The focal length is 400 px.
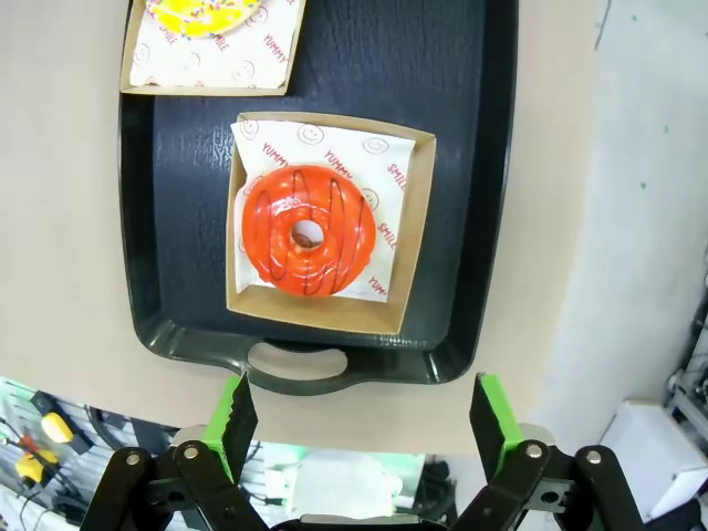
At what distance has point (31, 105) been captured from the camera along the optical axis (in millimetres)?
272

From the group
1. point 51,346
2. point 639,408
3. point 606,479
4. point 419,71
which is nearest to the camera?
point 606,479

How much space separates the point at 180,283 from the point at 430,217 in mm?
214

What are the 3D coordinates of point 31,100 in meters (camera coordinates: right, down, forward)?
(-0.315, -0.171, 0.270)

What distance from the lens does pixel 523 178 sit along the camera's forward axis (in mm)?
289

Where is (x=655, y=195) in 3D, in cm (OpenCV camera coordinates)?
(106.7, -28.5, 112.2)

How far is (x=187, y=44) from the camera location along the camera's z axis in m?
0.247

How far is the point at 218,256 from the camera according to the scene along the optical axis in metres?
0.311

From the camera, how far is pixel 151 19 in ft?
0.737

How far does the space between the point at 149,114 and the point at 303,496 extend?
52.6 cm

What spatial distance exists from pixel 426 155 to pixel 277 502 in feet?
1.896

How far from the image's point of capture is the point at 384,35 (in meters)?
0.253

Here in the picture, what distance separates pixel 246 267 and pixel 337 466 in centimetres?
39.4

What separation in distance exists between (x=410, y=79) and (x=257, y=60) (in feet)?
0.366

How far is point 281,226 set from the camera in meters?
0.261

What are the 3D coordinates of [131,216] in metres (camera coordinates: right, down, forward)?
(-0.178, -0.047, 0.283)

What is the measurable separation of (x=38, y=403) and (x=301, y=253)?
0.689 meters

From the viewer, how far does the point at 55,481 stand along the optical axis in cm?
62.4

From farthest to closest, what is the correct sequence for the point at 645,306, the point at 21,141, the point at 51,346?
the point at 645,306
the point at 51,346
the point at 21,141

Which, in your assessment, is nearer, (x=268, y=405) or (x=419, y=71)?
(x=419, y=71)

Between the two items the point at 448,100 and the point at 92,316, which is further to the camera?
the point at 92,316

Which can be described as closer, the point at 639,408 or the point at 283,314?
the point at 283,314

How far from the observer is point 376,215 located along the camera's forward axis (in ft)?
0.960
